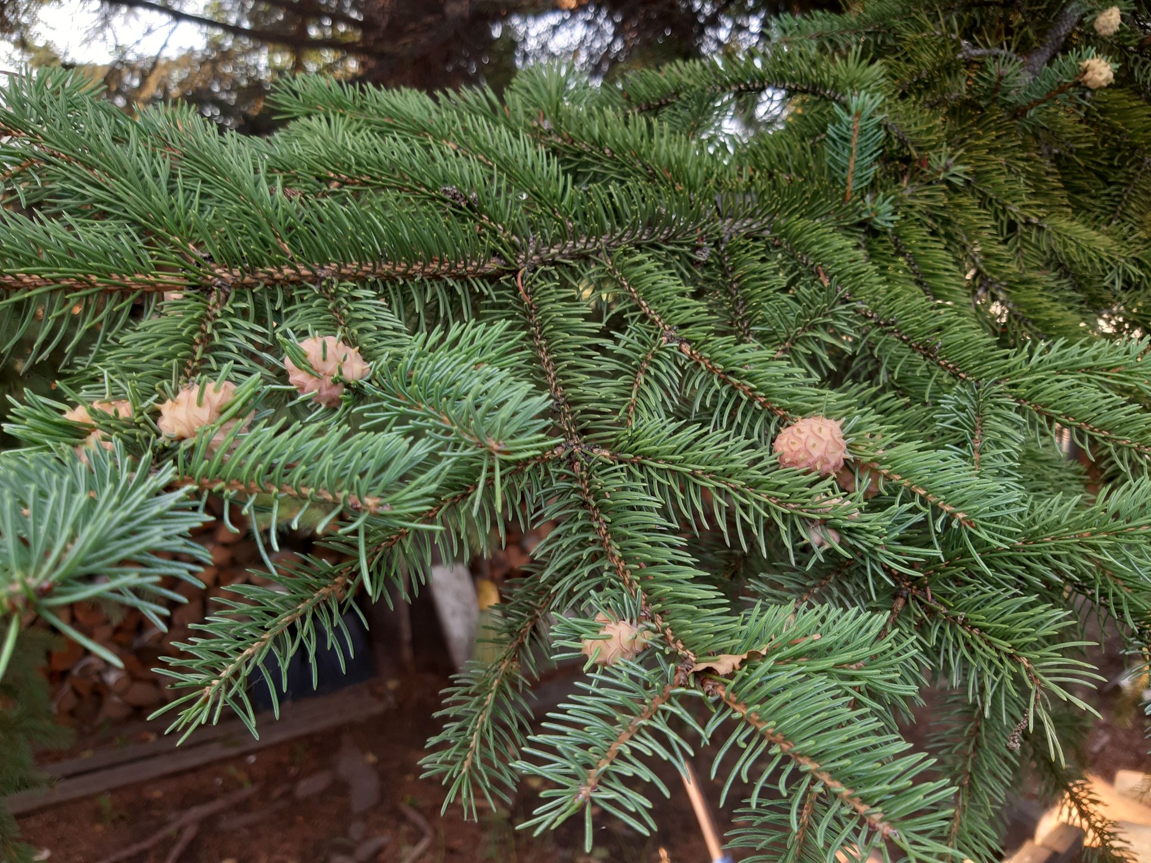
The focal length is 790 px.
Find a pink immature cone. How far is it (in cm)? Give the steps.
Position in the image: (198, 411)
Edges: (155, 423), (230, 400)
Size in pixels = √((230 - 155)² + (423 - 400)²) = 78 px
Actual size ≈ 2.3 cm
Distance = focal length · actual size / size in pixels = 790 · 2.3 / 78 = 23.3 cm
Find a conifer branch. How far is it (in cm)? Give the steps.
Position in the image: (799, 758)
Edges: (702, 678), (896, 836)
Size in pixels = √((896 - 702)² + (836 - 678)²) = 250 px
Actual size ≈ 7.4 cm
Distance = focal length · actual size / size in pixels = 790 · 7.4 / 250 = 23.4 cm
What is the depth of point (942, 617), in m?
0.281
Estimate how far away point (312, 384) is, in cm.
25.6
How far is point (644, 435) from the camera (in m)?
0.273
